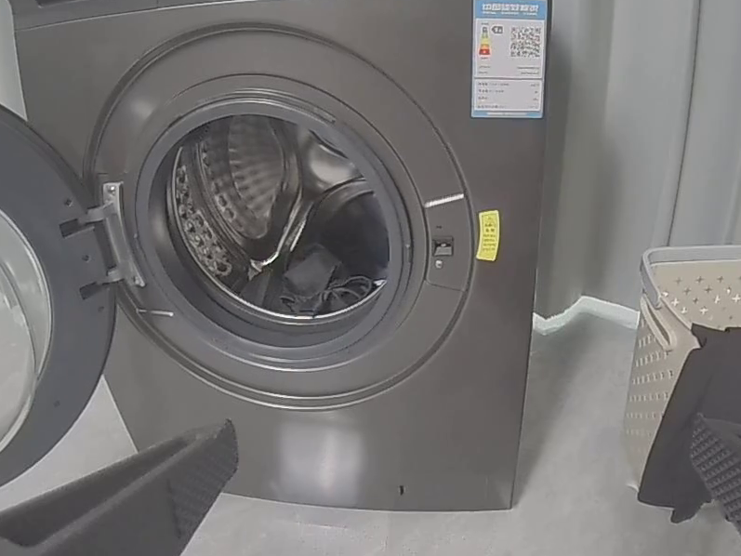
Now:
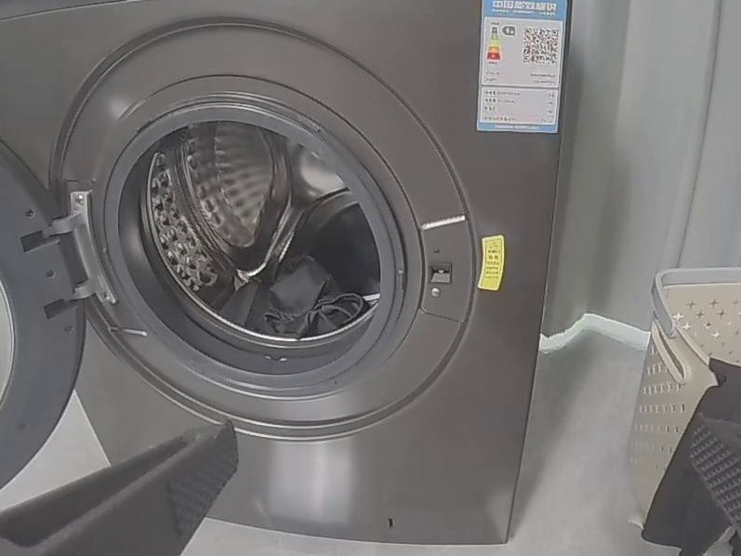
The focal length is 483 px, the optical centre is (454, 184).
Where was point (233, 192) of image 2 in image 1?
[244, 188]
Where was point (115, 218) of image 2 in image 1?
[146, 206]
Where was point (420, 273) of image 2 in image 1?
[425, 247]
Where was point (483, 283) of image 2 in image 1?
[481, 254]
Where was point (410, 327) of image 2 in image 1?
[416, 297]
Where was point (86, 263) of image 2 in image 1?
[116, 250]
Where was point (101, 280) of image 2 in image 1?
[131, 264]
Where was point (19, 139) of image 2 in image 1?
[56, 135]
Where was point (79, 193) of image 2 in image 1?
[111, 185]
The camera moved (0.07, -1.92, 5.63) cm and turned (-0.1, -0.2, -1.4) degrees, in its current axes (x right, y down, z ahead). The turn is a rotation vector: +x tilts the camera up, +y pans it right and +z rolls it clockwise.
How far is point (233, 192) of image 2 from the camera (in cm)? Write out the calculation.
Same point in image 1: (244, 188)
Lens distortion: too large to triangulate
Depth: about 72.8 cm
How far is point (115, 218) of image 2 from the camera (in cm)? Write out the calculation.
Same point in image 1: (146, 206)
Lens distortion: too large to triangulate
Depth: about 43.2 cm
